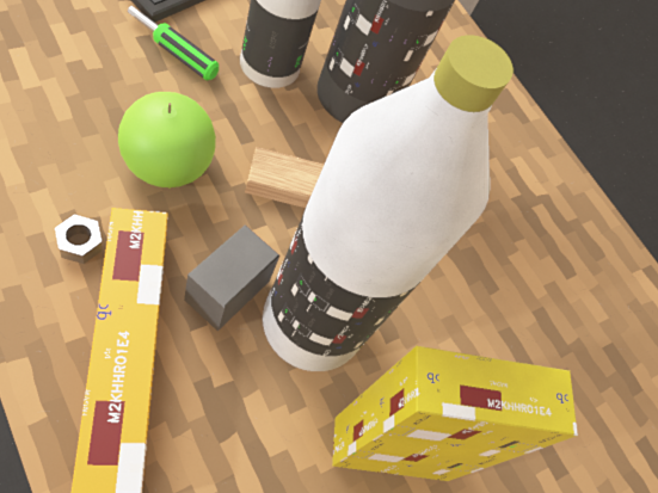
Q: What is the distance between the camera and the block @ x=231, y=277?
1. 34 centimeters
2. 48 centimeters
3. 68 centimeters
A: 2
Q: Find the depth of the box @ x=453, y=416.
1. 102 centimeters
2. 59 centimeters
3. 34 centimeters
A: 3
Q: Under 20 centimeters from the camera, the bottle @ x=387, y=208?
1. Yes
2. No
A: 2
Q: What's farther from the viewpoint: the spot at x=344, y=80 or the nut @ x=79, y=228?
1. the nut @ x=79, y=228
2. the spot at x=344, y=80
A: 2
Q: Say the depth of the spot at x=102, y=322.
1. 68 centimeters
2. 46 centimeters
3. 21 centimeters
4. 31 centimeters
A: 2
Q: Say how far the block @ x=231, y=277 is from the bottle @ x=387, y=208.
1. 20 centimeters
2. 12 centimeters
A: 1
